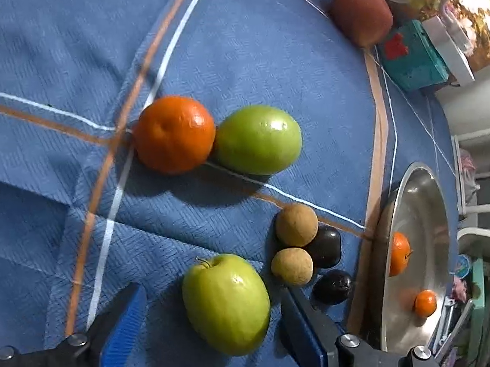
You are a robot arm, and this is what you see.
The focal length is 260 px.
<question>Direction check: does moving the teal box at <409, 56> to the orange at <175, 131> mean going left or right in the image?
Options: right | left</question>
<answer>left</answer>
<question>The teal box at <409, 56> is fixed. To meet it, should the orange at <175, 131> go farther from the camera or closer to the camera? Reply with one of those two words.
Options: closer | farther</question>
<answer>farther</answer>
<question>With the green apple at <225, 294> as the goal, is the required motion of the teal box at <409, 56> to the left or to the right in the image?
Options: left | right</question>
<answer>left</answer>
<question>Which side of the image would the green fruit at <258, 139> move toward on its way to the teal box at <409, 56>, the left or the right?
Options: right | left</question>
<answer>right</answer>
